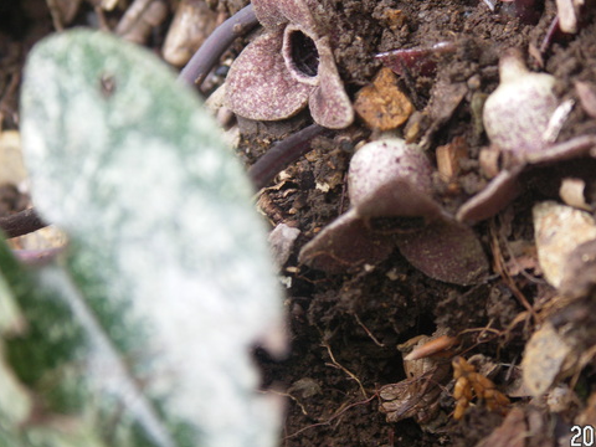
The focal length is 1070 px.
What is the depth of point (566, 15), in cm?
12.1
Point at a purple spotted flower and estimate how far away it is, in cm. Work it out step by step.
Pixel: (396, 220)
Edges: (349, 198), (486, 260)
Apparent size = sqrt((486 - 349)**2 + (260 - 198)**2) = 150 px
True size ~ 1.7 cm
Distance = focal length * true size / apparent size = 1070 * 1.7 / 150 = 12.1 cm
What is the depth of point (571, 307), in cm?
11.2
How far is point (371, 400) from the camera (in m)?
0.13
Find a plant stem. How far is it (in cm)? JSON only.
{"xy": [225, 40], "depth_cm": 15.0}
